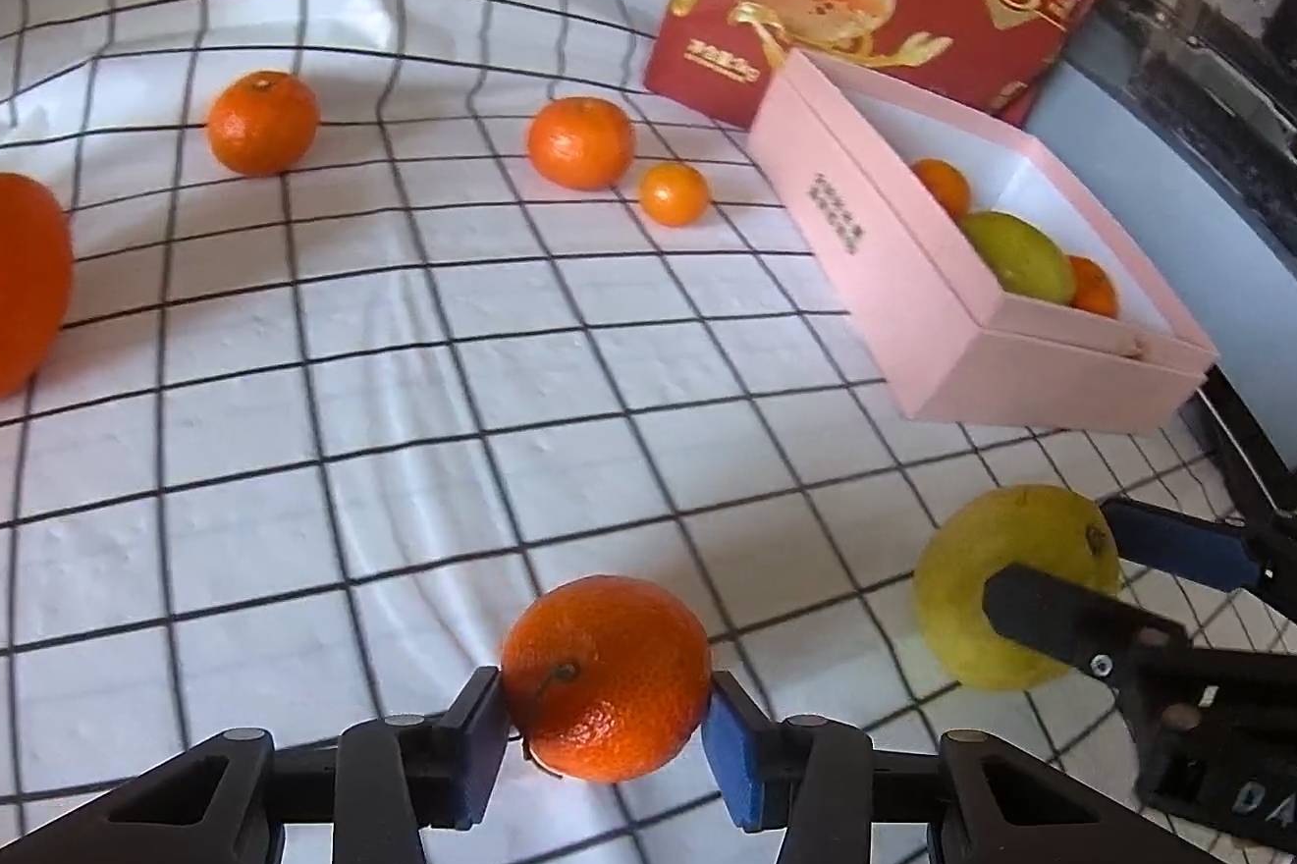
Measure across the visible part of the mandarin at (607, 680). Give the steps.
True size ≈ 4.0 cm
Endpoints: (584, 577), (631, 780)
Size in pixels = √((631 - 584)² + (780 - 577)²) = 208 px
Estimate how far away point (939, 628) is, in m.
0.180
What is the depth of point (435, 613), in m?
0.179
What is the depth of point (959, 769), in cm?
8.1
